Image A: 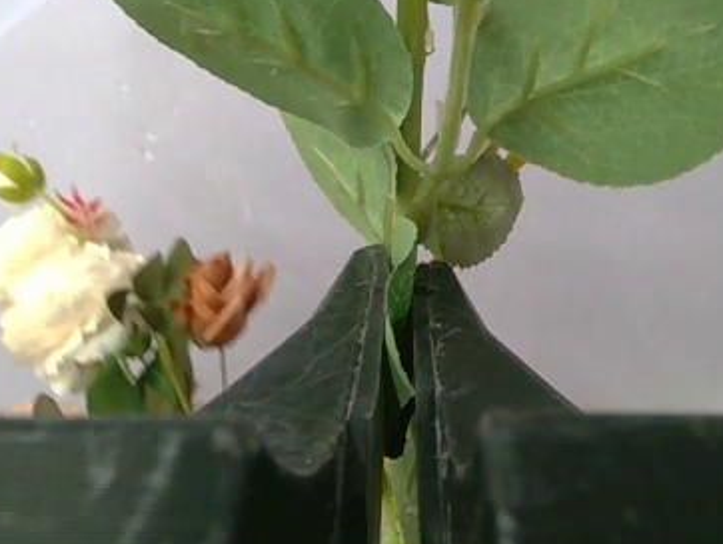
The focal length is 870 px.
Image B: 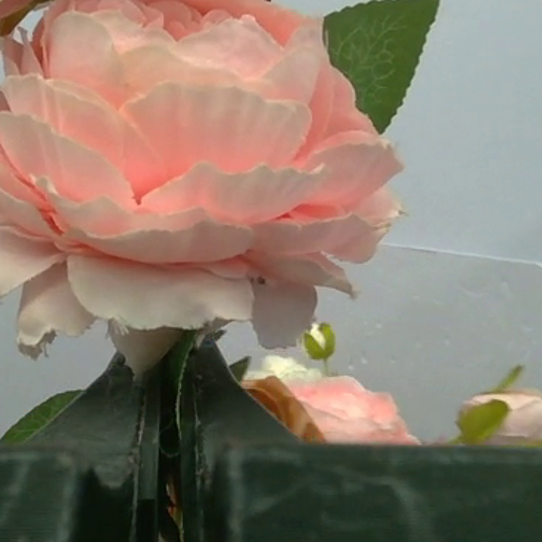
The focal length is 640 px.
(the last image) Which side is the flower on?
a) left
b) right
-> a
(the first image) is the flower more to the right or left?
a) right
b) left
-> b
